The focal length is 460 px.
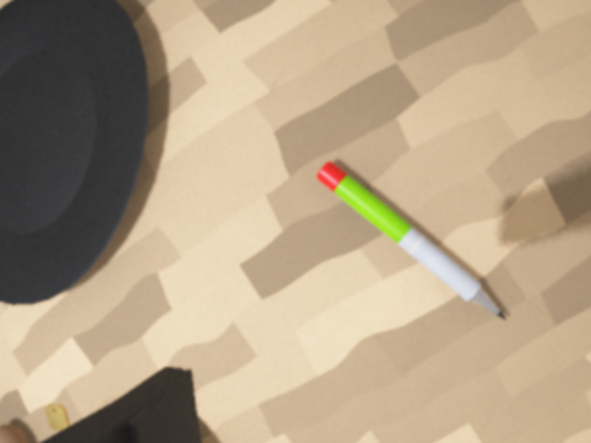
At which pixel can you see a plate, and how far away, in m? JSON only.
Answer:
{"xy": [40, 141], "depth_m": 0.324}

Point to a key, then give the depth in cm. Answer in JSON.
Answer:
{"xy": [57, 417], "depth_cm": 32.8}

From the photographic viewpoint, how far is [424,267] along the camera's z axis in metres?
0.272

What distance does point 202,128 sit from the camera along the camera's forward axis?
300mm

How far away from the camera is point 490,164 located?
10.38 inches

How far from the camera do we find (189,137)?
0.302 meters

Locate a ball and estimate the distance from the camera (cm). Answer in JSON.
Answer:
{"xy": [8, 442], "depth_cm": 31.1}

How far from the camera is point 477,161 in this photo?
265 millimetres

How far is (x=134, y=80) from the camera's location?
0.292 meters

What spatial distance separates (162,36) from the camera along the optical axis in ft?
1.006

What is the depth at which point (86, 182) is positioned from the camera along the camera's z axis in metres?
0.313

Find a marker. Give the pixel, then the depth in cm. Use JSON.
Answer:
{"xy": [404, 235], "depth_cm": 26.1}
